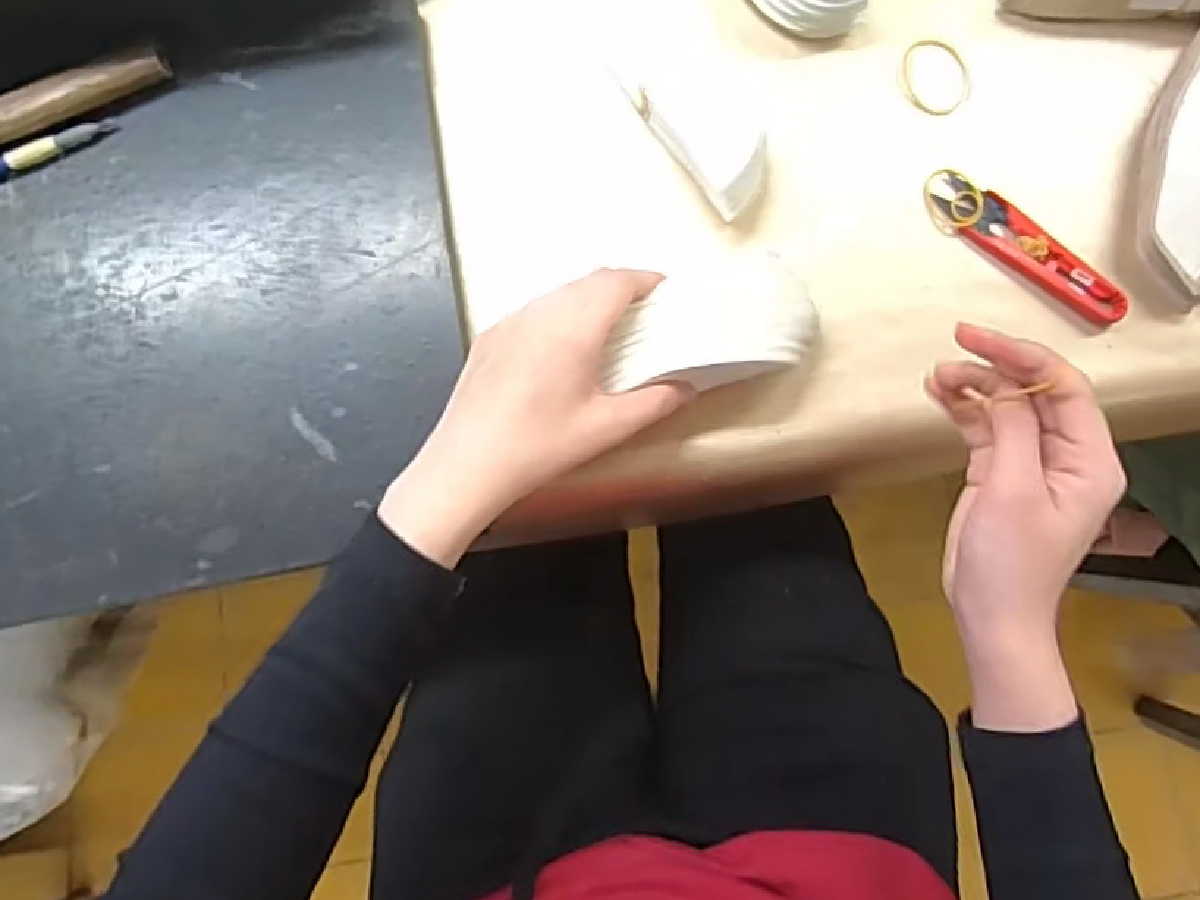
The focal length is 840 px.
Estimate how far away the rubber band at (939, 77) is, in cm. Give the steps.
Endpoints: (935, 38), (935, 117)
Actual span ≈ 4.7 cm
Apparent span = 117 − 38 = 79 px
Depth = focal length × actual span ÷ apparent span = 840 × 4.7 ÷ 79 = 50.0 cm
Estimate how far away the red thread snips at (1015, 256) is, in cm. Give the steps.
Endpoints: (924, 184), (1127, 312)
Actual span ≈ 13.2 cm
Apparent span = √((1127 − 924)² + (312 − 184)²) = 240 px
Depth = focal length × actual span ÷ apparent span = 840 × 13.2 ÷ 240 = 46.2 cm
